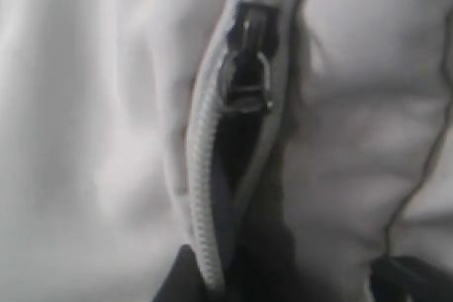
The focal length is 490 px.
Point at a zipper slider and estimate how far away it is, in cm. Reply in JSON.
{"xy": [252, 36], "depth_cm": 9.9}
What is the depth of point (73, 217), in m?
0.153
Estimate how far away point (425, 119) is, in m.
0.099
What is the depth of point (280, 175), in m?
0.113
